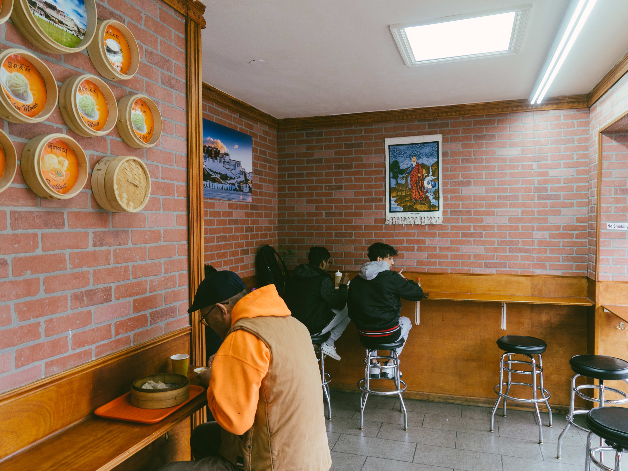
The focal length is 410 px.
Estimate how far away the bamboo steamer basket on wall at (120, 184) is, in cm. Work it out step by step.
Edge pixels: (90, 183), (150, 183)
Actual size ≈ 23.9 cm
Apparent size = 150 - 90 = 60 px
Depth = focal length * actual size / apparent size = 410 * 23.9 / 60 = 163.3 cm
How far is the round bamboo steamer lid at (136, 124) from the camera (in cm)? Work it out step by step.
Edge pixels: (139, 94), (139, 148)
Actual size ≈ 22.7 cm
Apparent size = 148 - 94 = 54 px
Depth = focal length * actual size / apparent size = 410 * 22.7 / 54 = 172.4 cm
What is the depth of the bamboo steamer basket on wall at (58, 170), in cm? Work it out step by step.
Edge pixels: (21, 166), (88, 166)
Actual size ≈ 23.2 cm
Apparent size = 88 - 21 = 67 px
Depth = focal length * actual size / apparent size = 410 * 23.2 / 67 = 142.0 cm
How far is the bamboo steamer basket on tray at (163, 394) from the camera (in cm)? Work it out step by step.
Edge pixels: (130, 390), (189, 390)
Actual size ≈ 22.7 cm
Apparent size = 189 - 130 = 59 px
Depth = focal length * actual size / apparent size = 410 * 22.7 / 59 = 157.7 cm
